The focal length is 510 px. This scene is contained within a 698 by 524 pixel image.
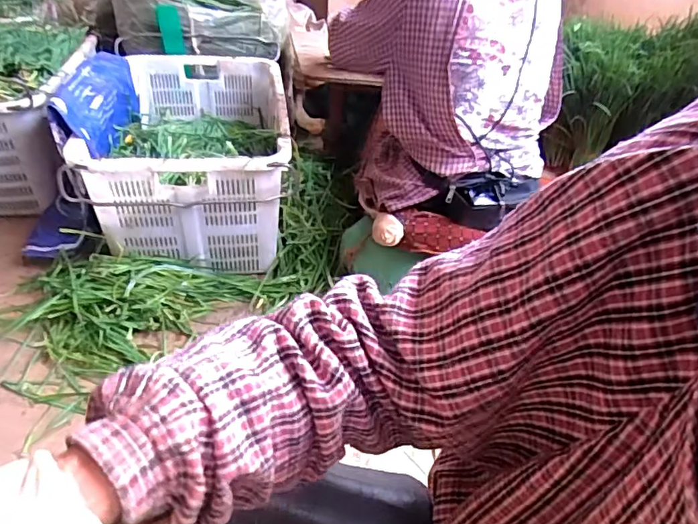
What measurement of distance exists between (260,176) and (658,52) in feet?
4.489

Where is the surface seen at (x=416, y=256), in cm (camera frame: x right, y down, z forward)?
(15.2, -1.3, 114.4)

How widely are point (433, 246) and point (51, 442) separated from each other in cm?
78.4

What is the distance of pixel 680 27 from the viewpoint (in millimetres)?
1777

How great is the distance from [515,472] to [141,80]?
4.648ft

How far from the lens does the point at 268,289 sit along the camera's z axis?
47.45 inches

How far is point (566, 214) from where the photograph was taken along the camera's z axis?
270 millimetres

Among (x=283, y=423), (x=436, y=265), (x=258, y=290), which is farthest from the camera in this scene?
(x=258, y=290)

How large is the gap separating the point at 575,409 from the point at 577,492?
46mm

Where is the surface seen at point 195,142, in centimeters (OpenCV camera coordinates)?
(-37.2, -28.9, 123.5)

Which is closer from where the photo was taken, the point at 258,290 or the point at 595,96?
the point at 258,290

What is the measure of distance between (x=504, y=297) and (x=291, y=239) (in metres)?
1.027

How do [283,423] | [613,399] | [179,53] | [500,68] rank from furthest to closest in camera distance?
[179,53], [500,68], [283,423], [613,399]

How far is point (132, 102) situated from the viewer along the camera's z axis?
134.7 centimetres

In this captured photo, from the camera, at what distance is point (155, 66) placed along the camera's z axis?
1.385 metres

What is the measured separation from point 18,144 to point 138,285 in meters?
0.437

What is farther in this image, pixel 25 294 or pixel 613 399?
pixel 25 294

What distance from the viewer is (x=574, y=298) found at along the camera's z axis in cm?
26.0

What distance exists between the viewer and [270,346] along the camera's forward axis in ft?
1.015

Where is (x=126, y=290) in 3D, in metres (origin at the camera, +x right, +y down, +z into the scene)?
(-0.466, 0.060, 1.069)

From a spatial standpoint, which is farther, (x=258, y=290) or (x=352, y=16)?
(x=258, y=290)

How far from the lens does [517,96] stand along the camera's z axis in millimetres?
982

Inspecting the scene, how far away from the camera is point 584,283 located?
0.255 metres
